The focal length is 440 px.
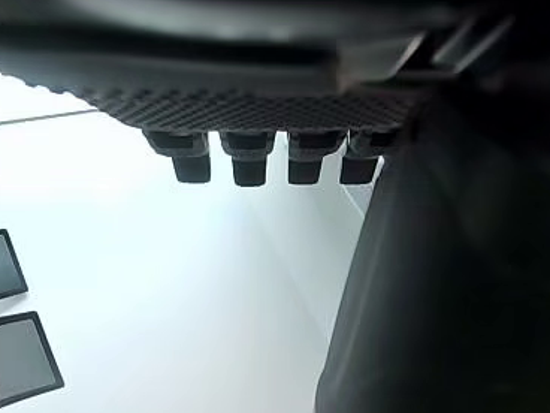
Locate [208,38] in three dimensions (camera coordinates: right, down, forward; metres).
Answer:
(-0.007, -0.017, 0.050)

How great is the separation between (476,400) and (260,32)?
0.047 metres

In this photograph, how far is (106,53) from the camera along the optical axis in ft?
0.170

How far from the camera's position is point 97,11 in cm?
4.8

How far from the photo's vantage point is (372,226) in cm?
6.1

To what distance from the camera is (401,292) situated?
5.4cm

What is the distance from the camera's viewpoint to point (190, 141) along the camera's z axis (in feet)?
0.377

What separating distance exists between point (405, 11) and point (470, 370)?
38 mm

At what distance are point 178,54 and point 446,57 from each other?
0.094ft

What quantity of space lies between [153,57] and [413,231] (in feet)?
0.117

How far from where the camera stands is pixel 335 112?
0.068m

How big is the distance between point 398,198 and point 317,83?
1.7cm

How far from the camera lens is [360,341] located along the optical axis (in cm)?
5.9

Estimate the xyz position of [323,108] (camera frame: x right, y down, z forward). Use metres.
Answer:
(0.007, -0.014, 0.066)

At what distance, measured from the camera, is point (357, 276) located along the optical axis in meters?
0.064

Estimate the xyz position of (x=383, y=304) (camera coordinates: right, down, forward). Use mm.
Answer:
(14, 12, 56)

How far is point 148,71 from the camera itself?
0.180ft
